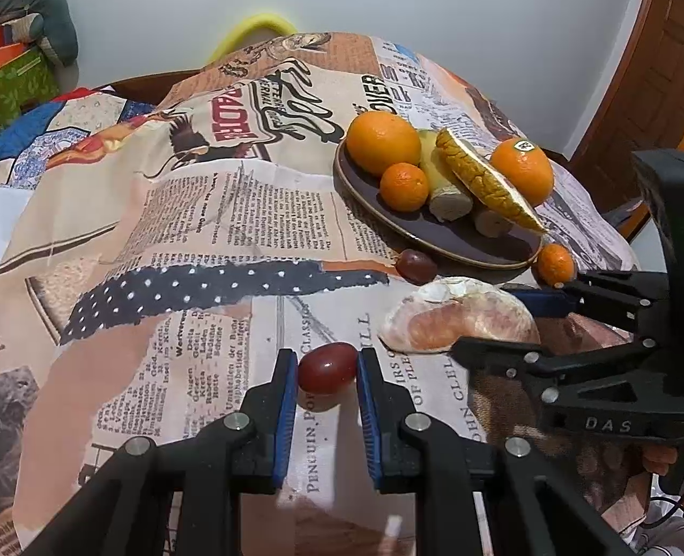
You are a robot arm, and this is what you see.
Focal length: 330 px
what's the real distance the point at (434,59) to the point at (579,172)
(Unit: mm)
About 1367 millimeters

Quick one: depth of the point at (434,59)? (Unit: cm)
About 133.3 centimeters

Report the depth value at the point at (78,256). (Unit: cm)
About 18.6 centimeters

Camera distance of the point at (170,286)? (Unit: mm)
About 159 millimeters

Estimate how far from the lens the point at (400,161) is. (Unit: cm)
About 24.2 centimeters

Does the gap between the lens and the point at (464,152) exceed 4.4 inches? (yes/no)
Yes

